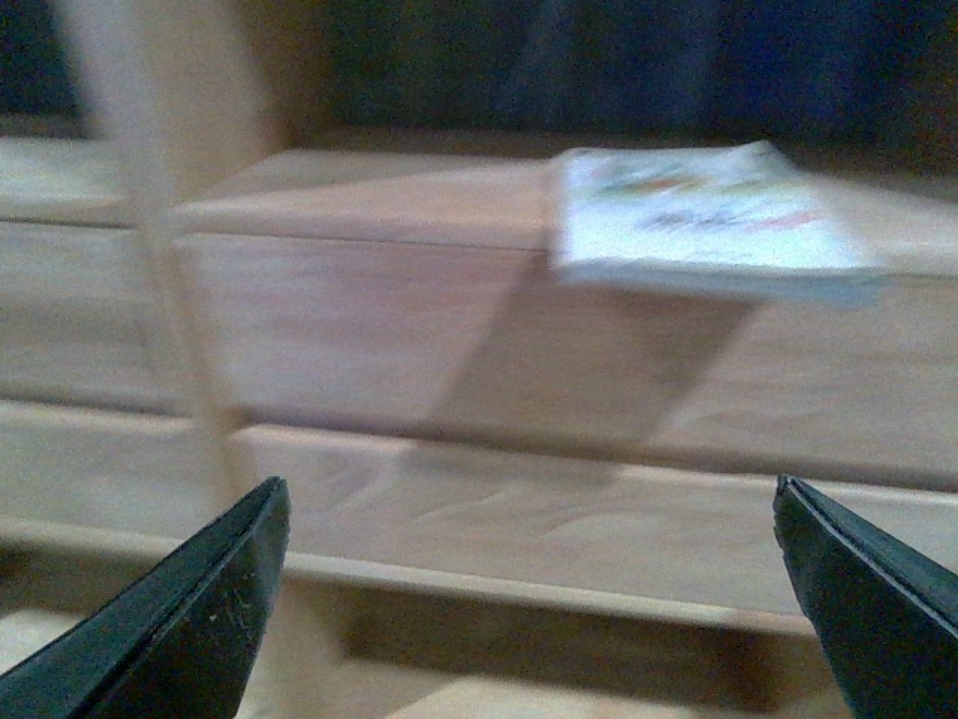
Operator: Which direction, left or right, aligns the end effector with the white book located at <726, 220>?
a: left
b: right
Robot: b
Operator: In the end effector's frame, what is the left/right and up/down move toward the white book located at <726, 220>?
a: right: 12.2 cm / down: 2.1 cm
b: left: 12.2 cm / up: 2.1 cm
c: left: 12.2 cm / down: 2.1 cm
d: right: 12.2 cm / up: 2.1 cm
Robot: a
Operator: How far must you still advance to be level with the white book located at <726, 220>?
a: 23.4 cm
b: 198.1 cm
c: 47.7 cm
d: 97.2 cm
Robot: a
